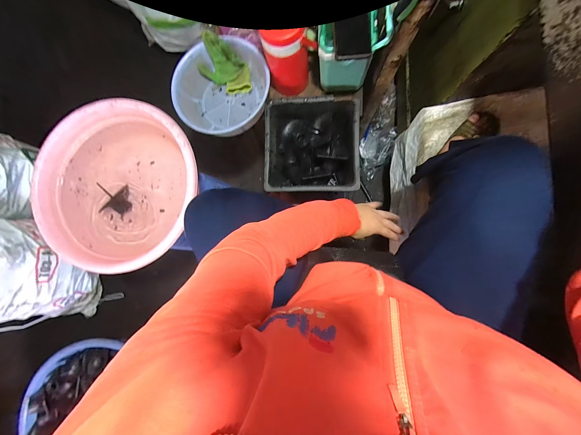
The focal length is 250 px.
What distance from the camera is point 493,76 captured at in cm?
66.8

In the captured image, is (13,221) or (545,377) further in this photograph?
(13,221)

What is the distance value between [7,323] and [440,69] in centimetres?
175.5

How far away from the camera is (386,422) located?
0.150m

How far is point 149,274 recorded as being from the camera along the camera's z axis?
1.305 meters

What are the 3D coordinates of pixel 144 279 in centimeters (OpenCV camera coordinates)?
(-76.7, 32.5, 128.6)

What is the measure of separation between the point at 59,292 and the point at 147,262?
2.542ft

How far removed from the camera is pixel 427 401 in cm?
16.2

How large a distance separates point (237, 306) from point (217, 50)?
738mm

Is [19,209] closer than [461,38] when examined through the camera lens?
No

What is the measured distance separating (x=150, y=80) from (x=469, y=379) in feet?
8.252

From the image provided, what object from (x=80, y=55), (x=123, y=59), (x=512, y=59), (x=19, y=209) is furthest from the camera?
(x=123, y=59)

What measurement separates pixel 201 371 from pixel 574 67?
60.9 centimetres

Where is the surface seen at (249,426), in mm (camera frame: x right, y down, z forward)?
(-21, 108, 127)

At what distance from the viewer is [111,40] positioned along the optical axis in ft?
5.553

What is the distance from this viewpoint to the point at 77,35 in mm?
1540

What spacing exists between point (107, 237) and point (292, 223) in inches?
23.90

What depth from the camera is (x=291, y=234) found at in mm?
372

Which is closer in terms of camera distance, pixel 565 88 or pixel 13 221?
pixel 565 88

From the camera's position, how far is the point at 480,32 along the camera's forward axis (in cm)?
59.4

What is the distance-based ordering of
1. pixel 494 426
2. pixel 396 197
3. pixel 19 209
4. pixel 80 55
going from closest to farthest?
pixel 494 426 → pixel 396 197 → pixel 19 209 → pixel 80 55

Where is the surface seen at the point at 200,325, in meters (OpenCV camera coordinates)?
(-0.071, 0.085, 0.192)

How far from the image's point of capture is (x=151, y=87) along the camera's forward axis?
79.21 inches
